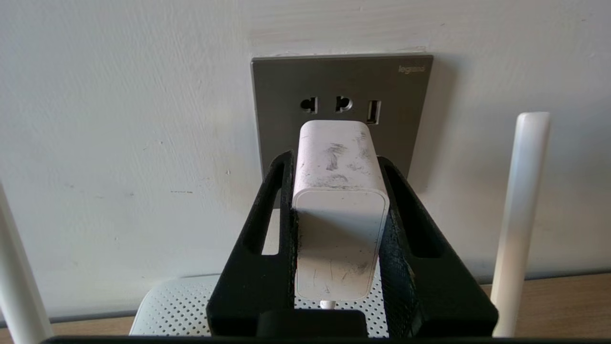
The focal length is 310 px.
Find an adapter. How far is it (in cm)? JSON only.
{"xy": [339, 209], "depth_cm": 9.4}
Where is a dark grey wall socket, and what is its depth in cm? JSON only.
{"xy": [342, 81], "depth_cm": 15.2}
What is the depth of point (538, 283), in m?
0.291
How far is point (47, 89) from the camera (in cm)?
15.1
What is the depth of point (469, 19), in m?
0.150
